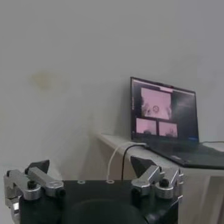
Q: At what distance from the camera does point [130, 32] appear?
a) 85.8 cm b) 45.9 cm
A: a)
Q: Which is farther away in this picture, point [40, 43] or the laptop near [171, 124]?
a) the laptop near [171, 124] b) point [40, 43]
A: a)
Q: Which is the closer of the two, point [221, 174] or point [198, 153]?
a) point [221, 174] b) point [198, 153]
A: a)
Q: Checking: how far is point [38, 54] from my camera right now?
a) 68.7 cm b) 37.2 cm
A: a)
Q: How far into the scene is point [55, 190], counting from the camera?
a) 14.2 cm b) 28.9 cm
A: a)
Q: At what distance from the camera does point [91, 125] appear?
a) 53.1 cm b) 196.6 cm c) 127.1 cm d) 82.1 cm
A: d)
Q: How far is point [91, 125] away from the laptop near [171, 124]?
a) 34.5 cm b) 23.2 cm c) 15.6 cm
A: a)
